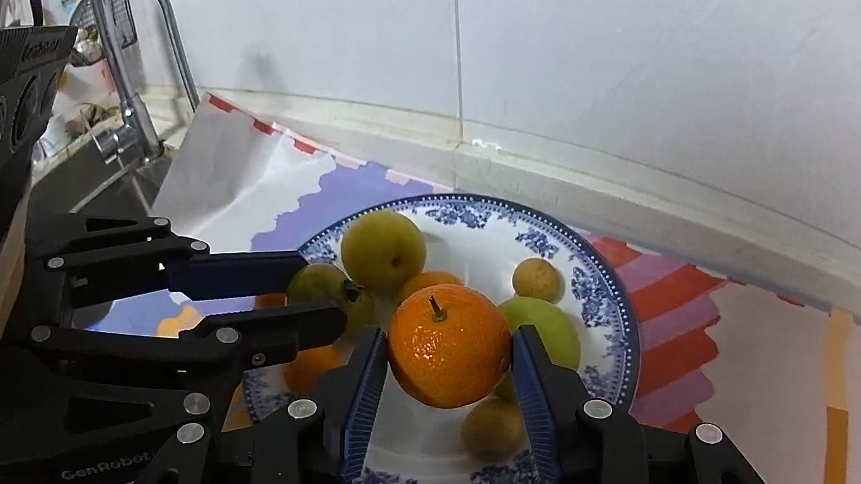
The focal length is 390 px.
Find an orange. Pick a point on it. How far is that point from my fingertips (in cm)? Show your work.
Where the fingertips would meet: pixel (451, 337), depth: about 12.9 cm
Orange: pixel (448, 338), depth: about 10.4 cm
Forward = object depth - fingertip depth = 10.4 - 12.9 = -2.5 cm
Right of the fingertips: about -0.1 cm
Down from the fingertips: about -0.7 cm
Straight-line distance = sqrt(forward^2 + right^2 + down^2) = sqrt((-2.5)^2 + (-0.1)^2 + (-0.7)^2) = 2.6 cm
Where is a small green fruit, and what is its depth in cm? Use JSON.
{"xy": [381, 244], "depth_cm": 20.5}
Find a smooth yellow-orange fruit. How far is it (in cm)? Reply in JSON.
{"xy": [301, 373], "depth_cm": 16.5}
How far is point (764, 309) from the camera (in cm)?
18.6
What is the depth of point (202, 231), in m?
0.293
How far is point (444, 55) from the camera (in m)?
0.244
